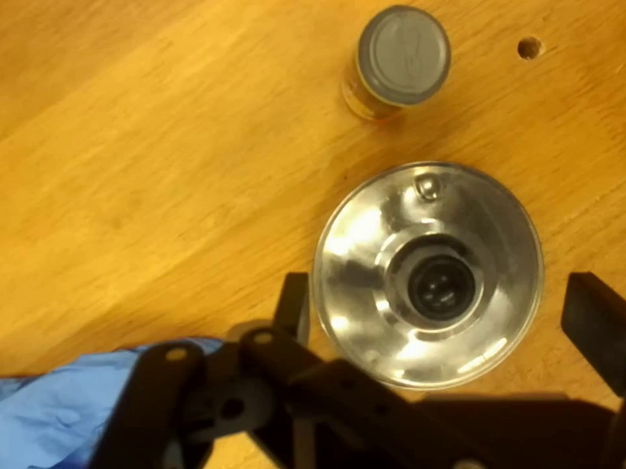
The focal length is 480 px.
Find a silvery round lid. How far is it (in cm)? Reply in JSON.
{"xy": [427, 281], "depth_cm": 17.7}
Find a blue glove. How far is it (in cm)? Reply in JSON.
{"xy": [15, 424], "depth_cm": 18.0}
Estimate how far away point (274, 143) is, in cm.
19.5
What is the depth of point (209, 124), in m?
0.192
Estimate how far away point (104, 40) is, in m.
0.186
